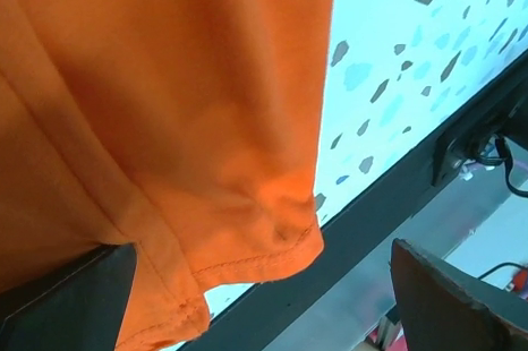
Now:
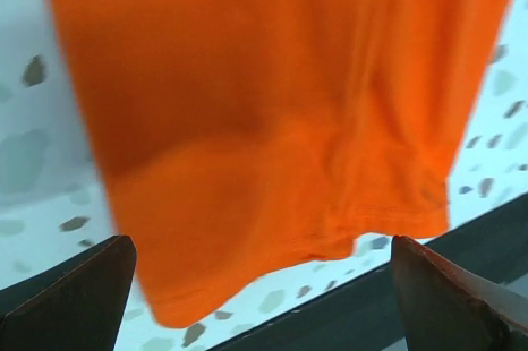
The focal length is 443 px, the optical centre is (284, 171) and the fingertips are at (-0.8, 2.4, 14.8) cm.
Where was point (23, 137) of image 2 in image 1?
out of view
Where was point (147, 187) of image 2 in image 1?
out of view
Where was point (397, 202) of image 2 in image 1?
[249, 252]
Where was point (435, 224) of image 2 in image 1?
[302, 257]
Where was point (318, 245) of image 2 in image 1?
[162, 332]
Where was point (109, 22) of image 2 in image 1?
out of view
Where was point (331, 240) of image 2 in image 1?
[176, 324]
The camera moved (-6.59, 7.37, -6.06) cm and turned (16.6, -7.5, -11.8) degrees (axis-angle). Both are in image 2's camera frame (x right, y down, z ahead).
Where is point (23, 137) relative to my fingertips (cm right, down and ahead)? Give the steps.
Same point in image 1: out of view, so can't triangulate
Depth by eye ≈ 14.7 cm
Right of the camera = (x - centre x) · depth / focal length = (23 - 284) · 14.7 / 443 = -8.7 cm
Down from the camera = (y - centre y) · depth / focal length = (137 - 171) · 14.7 / 443 = -1.1 cm
Offset = (right, down, depth) - fingertips = (-8.7, -1.1, 14.7) - (-0.8, 2.4, 14.8) = (-7.9, -3.5, -0.1) cm
If I closed now, would that point be between the fingertips? no
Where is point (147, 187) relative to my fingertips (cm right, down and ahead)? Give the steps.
Same point in image 1: out of view, so can't triangulate
Depth by eye ≈ 17.1 cm
Right of the camera = (x - centre x) · depth / focal length = (147 - 284) · 17.1 / 443 = -5.3 cm
Down from the camera = (y - centre y) · depth / focal length = (187 - 171) · 17.1 / 443 = 0.6 cm
Offset = (right, down, depth) - fingertips = (-5.3, 0.6, 17.1) - (-0.8, 2.4, 14.8) = (-4.5, -1.8, 2.3) cm
If I closed now, would that point be between the fingertips? no
